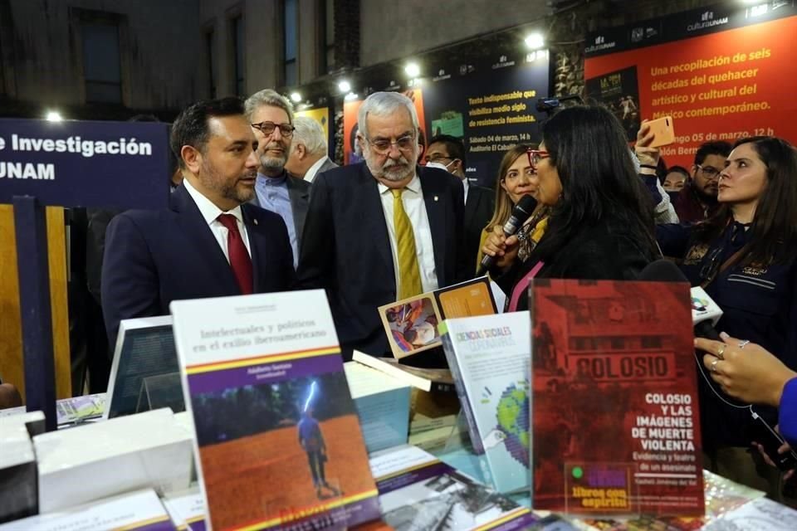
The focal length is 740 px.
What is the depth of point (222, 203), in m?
1.59
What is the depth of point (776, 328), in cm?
187.4
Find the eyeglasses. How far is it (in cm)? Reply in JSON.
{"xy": [388, 144], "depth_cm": 186.9}
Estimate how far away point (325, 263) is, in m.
1.91
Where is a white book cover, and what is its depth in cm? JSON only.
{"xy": [494, 392], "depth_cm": 95.1}
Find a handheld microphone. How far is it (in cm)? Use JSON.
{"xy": [696, 294], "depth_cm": 130.0}
